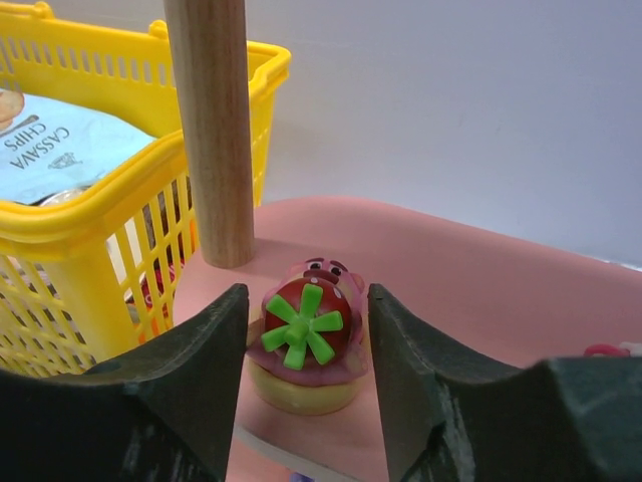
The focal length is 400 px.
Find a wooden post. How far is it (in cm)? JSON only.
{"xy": [211, 130], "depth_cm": 16.5}
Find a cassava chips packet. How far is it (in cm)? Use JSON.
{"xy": [50, 152], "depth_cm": 39.7}
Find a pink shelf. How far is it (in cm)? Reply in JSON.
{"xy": [470, 290], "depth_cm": 21.6}
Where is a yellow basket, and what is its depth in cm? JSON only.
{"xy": [111, 232], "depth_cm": 19.1}
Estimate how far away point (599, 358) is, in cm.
3.4
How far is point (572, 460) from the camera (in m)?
0.032
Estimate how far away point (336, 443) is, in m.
0.146
